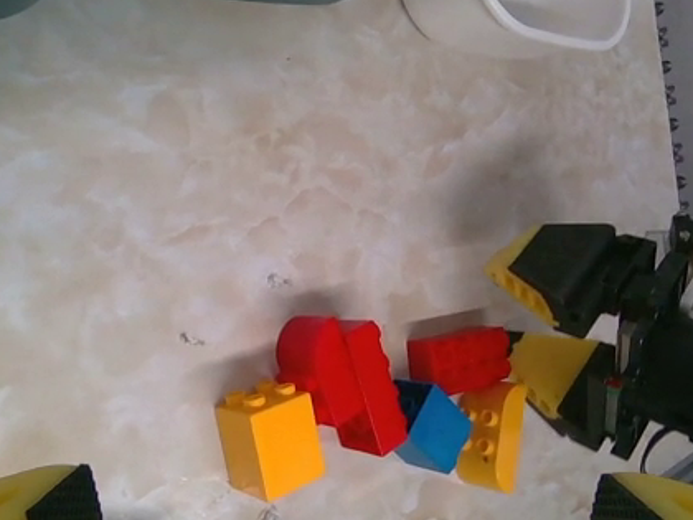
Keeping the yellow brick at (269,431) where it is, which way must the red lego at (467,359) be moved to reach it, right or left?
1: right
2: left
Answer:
2
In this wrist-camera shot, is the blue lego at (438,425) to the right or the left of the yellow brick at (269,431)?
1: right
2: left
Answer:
1
